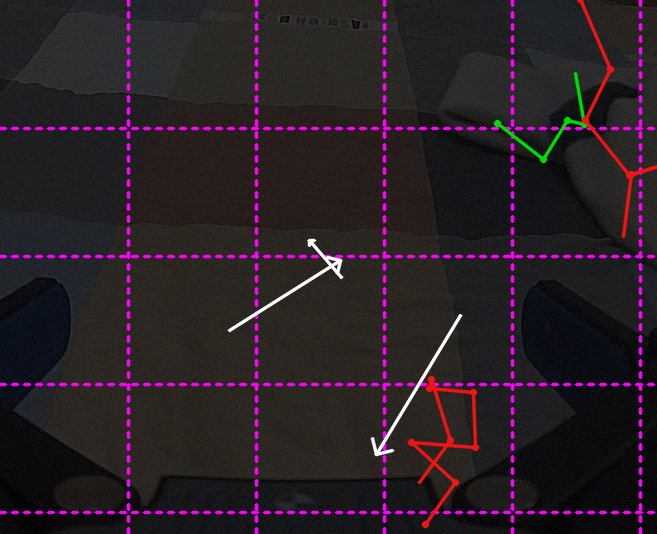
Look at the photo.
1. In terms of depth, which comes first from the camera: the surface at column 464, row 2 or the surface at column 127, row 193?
The surface at column 127, row 193.
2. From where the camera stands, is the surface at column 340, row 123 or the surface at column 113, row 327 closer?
The surface at column 113, row 327.
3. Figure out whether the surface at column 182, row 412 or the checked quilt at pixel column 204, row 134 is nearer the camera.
The surface at column 182, row 412.
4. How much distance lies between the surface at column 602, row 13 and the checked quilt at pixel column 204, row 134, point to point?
67.8 centimeters.
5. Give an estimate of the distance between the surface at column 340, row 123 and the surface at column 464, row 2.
38.5 centimeters.
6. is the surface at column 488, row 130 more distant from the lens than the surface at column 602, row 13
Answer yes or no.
No.
